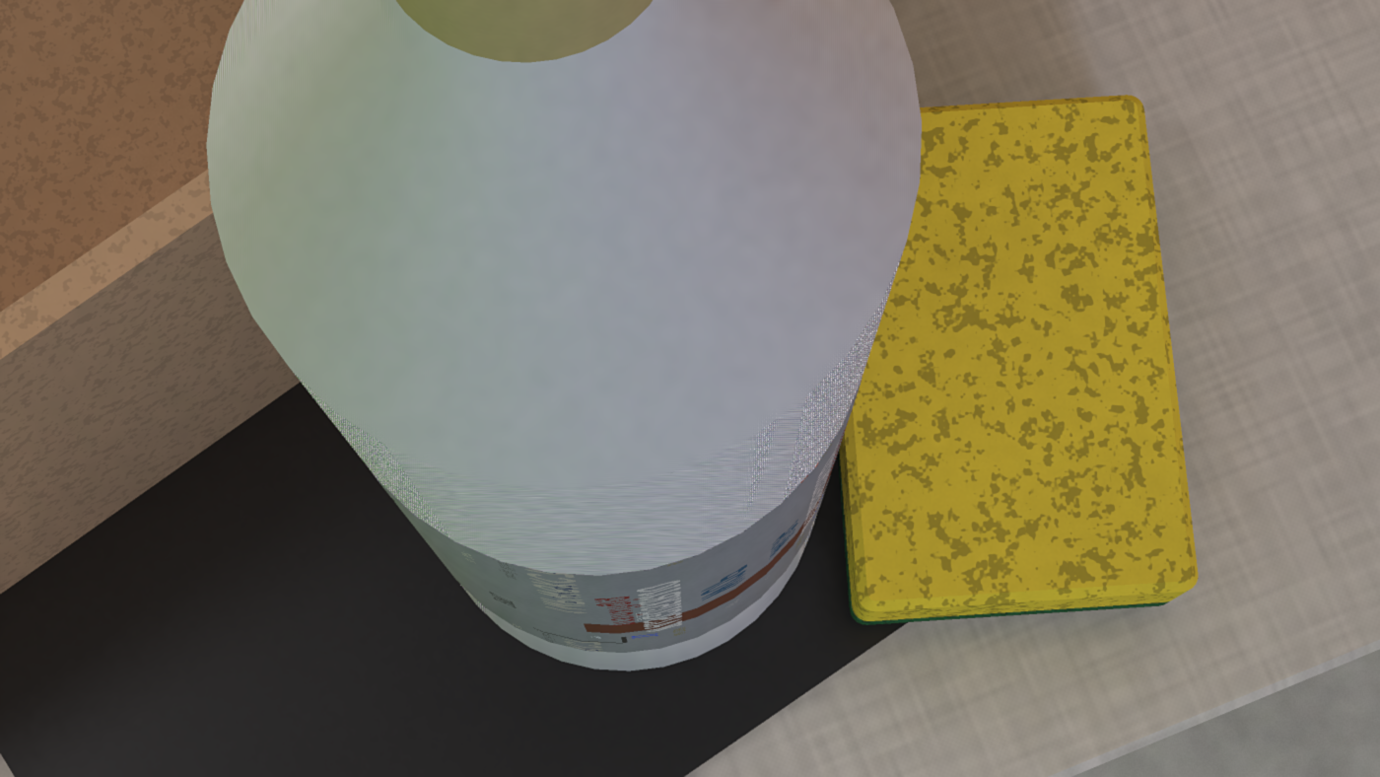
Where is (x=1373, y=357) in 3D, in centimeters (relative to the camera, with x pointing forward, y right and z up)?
(50.5, 15.7, 0.7)

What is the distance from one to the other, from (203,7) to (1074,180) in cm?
20.9

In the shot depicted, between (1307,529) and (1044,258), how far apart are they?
0.290 feet

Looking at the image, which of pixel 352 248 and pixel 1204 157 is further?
pixel 1204 157

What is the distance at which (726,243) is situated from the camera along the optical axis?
9.37 inches

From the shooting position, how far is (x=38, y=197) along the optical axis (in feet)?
1.676

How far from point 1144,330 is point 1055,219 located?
1.23 inches

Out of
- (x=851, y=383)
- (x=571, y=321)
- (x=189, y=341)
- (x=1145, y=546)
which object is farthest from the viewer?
(x=1145, y=546)

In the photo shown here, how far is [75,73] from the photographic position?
518mm

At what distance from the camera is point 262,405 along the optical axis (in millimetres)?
499

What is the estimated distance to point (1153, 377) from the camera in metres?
0.473

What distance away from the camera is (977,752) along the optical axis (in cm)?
48.5

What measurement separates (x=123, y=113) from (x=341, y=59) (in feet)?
1.002

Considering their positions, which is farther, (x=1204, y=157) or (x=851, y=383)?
(x=1204, y=157)

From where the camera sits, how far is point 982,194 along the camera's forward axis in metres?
0.482

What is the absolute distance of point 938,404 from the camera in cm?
47.1

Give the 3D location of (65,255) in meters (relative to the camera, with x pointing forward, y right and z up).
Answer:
(0.508, -0.145, 0.031)
